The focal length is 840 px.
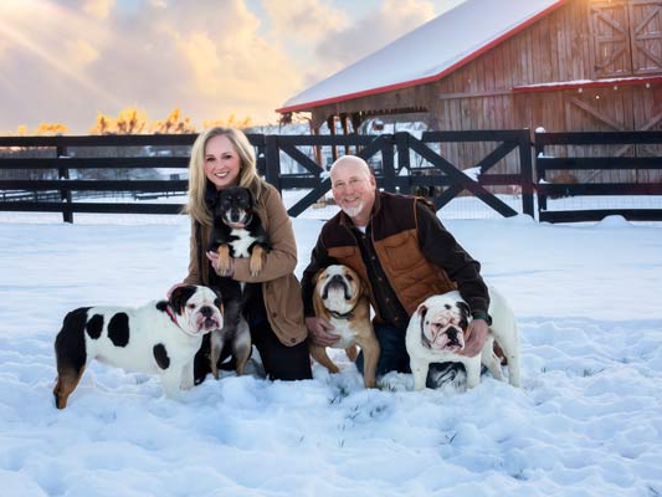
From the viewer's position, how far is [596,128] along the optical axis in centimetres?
1886

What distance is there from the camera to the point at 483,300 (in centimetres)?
418

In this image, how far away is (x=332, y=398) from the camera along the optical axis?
420 cm

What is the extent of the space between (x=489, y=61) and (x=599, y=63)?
2.45 m

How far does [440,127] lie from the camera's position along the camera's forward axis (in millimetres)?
19346

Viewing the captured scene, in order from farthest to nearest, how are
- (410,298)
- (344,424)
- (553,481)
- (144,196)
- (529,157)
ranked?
(144,196)
(529,157)
(410,298)
(344,424)
(553,481)

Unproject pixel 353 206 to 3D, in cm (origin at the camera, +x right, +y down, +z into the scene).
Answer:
(12, -22, 445)

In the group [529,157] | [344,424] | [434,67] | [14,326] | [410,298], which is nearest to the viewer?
[344,424]

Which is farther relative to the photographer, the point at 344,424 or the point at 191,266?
the point at 191,266

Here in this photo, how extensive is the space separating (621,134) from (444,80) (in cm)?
778

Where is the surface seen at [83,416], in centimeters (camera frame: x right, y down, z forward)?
(-115, 78, 393)

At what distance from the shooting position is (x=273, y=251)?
455 cm

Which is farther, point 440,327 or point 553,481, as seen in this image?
point 440,327

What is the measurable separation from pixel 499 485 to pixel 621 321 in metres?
3.06

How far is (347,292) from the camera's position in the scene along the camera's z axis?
4441mm

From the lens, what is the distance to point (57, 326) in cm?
593

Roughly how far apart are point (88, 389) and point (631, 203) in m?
12.6

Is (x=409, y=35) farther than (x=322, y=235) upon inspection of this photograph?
Yes

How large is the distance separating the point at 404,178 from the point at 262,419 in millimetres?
8582

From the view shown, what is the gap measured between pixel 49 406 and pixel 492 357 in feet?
7.49

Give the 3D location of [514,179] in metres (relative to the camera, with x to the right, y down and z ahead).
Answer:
(2.64, -0.99, 12.13)

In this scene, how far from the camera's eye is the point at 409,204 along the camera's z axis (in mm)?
4465

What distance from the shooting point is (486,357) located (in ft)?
14.8
